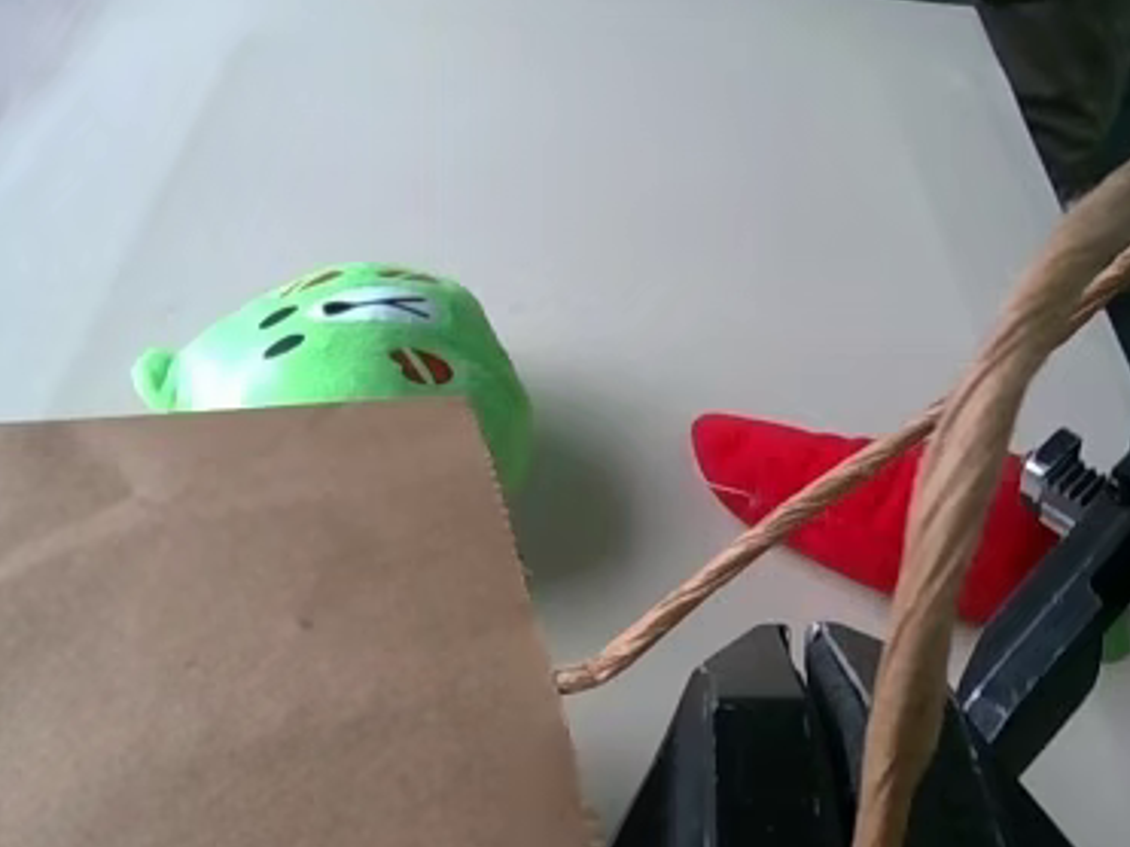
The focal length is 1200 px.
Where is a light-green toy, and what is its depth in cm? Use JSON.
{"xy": [360, 330], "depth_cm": 26.0}
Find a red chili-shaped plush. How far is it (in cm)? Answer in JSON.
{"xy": [753, 464], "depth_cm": 30.5}
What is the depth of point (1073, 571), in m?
0.164
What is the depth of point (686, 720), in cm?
7.9
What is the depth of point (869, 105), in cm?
48.0
